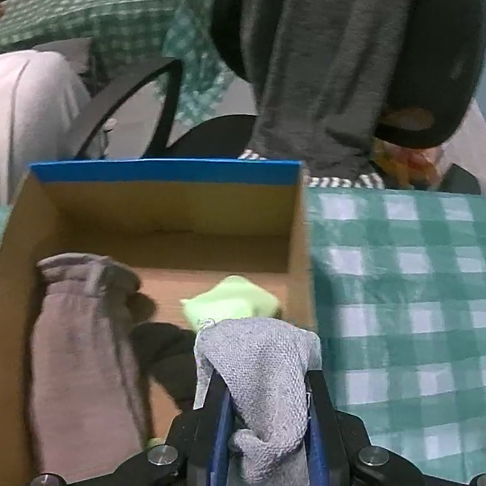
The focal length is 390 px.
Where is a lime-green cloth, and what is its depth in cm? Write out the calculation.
Location: (232, 299)
Opposite edges: (182, 309), (271, 293)
Span in pixels = √((271 - 182)² + (309 - 293)²) = 90 px
Physical span ≈ 7.8 cm
Depth = focal length × physical span / span in pixels = 390 × 7.8 / 90 = 33.8 cm
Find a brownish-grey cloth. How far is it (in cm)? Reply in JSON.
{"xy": [82, 354], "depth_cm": 28.3}
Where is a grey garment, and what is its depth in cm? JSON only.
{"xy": [331, 41], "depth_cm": 52.6}
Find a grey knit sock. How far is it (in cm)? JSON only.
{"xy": [260, 392], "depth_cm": 10.7}
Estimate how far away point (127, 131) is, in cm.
132.8
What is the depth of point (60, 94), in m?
0.935
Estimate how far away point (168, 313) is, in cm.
34.3
